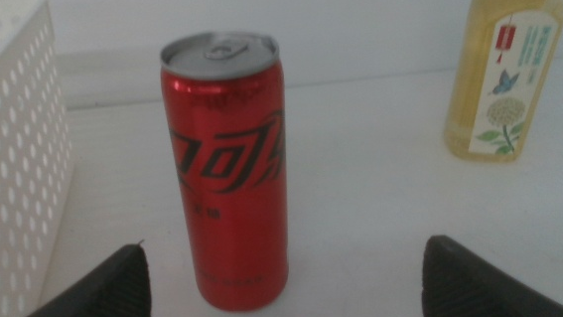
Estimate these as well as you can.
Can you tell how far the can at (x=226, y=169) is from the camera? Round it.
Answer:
19 centimeters
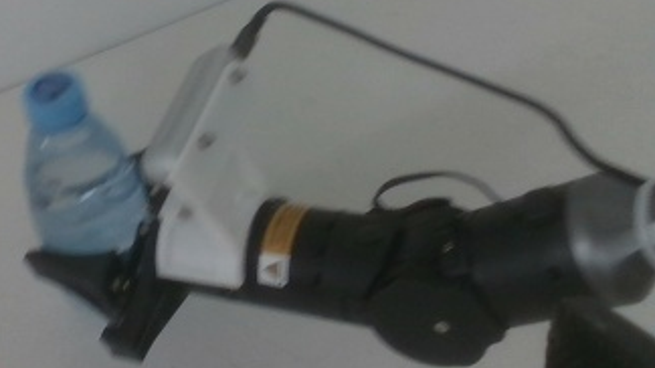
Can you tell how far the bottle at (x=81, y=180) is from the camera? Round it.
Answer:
45 centimeters
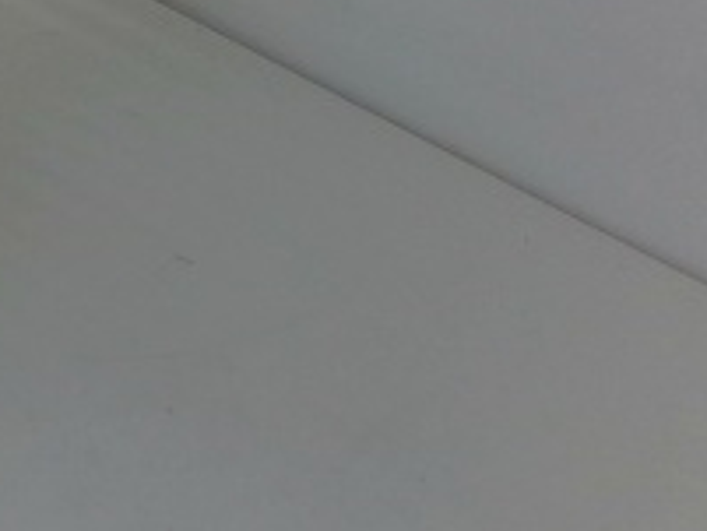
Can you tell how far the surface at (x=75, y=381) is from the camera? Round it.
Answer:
58 centimeters
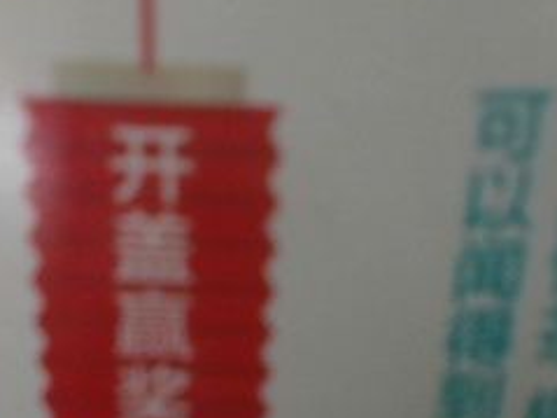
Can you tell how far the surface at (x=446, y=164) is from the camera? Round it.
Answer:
11 centimeters
